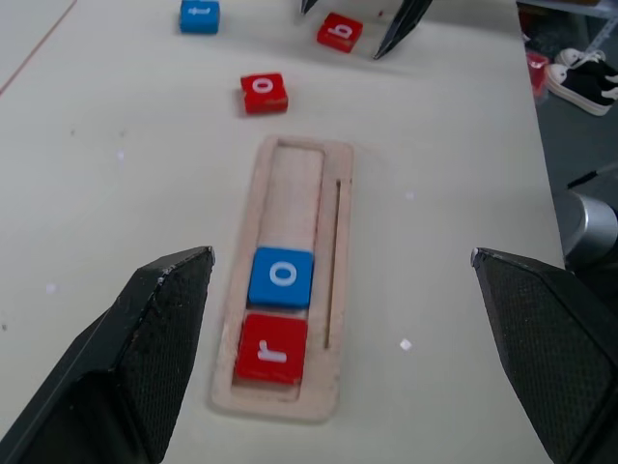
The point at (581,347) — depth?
0.062 metres.

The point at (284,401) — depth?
0.175 metres.

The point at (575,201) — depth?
0.343 metres.

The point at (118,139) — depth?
0.243 metres.

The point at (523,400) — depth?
0.079 metres.

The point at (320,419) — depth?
0.173 metres.

